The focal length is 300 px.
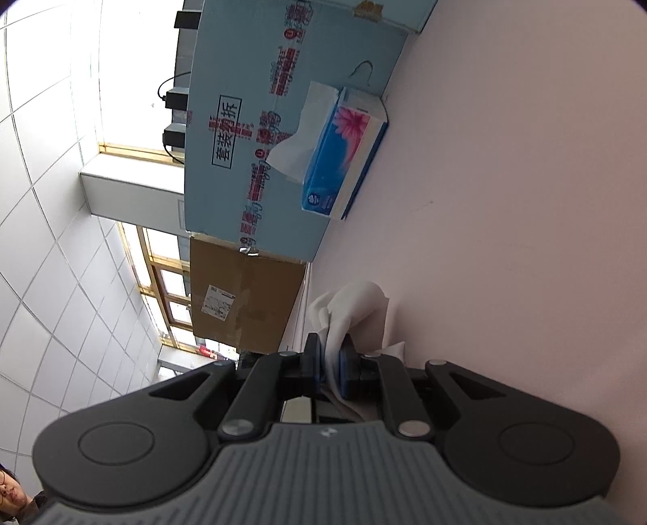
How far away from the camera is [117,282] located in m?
3.165

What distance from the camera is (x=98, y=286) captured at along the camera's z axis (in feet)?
8.892

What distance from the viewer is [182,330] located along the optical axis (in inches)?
184.37

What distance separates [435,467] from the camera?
43 mm

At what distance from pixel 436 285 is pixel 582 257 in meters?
0.087

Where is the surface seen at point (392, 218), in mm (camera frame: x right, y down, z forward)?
(54, -40, 237)

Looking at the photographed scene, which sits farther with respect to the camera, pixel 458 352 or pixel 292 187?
pixel 292 187

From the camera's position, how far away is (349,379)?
0.293 ft

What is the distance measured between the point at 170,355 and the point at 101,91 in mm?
4576

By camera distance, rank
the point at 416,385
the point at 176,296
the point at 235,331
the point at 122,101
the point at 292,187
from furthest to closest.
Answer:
the point at 176,296 → the point at 122,101 → the point at 235,331 → the point at 292,187 → the point at 416,385

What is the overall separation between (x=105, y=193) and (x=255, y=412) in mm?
2946

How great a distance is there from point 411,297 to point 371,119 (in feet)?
0.717

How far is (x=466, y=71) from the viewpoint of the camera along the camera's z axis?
14.9cm

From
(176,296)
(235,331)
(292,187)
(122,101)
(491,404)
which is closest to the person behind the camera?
(491,404)

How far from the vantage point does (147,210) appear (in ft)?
7.511

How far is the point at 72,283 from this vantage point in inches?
85.06

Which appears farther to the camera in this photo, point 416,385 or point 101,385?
point 101,385

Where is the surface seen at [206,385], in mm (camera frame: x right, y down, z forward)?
(-33, 32, 73)

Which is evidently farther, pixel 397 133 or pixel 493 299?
pixel 397 133

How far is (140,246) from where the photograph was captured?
326.6cm

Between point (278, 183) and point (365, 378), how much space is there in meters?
0.452

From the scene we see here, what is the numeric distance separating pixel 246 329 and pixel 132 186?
2.070 m

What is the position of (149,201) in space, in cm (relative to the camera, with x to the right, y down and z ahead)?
(-151.4, -56.9, 222.7)
